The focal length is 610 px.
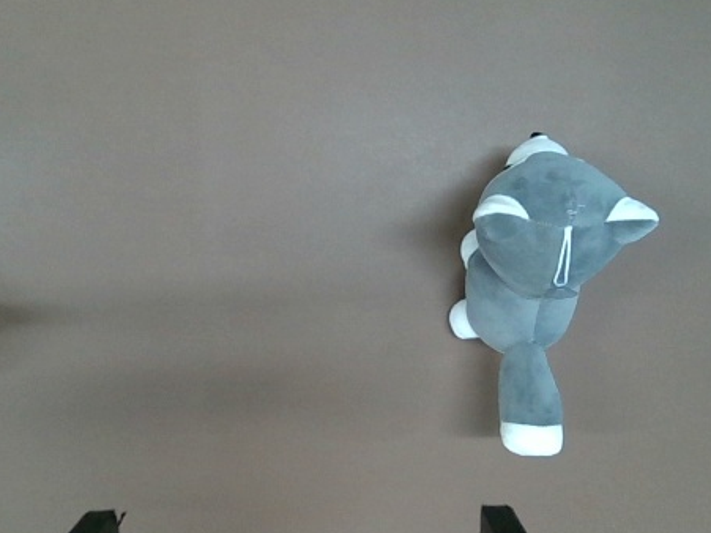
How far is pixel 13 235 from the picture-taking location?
60.2 centimetres

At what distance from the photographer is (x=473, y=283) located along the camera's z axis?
557 millimetres

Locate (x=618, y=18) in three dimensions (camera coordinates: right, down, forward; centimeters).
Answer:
(25.0, -23.6, 59.3)

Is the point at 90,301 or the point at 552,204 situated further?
the point at 90,301

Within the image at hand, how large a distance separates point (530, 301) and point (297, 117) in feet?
0.918

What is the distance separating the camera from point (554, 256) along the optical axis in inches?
18.44

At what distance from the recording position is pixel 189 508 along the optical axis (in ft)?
2.073

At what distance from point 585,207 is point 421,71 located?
0.738ft

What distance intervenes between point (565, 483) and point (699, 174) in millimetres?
341

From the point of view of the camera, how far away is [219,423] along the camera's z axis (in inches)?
24.56

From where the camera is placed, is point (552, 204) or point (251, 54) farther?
point (251, 54)

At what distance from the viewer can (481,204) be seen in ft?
1.549

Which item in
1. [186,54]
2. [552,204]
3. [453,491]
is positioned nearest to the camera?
[552,204]

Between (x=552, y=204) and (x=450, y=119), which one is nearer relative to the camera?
(x=552, y=204)

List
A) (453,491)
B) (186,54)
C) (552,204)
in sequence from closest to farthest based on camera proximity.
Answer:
1. (552,204)
2. (186,54)
3. (453,491)

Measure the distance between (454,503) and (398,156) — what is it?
365mm

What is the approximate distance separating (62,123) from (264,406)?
0.344 m

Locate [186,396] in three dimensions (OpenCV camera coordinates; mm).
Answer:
(-174, 134, 620)

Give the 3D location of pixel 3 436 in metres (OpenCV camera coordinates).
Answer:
(-0.370, 0.178, 0.621)

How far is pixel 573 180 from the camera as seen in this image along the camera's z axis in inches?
18.30

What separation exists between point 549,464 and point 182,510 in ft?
1.285

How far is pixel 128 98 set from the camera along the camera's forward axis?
591 millimetres

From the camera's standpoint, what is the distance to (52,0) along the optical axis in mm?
582
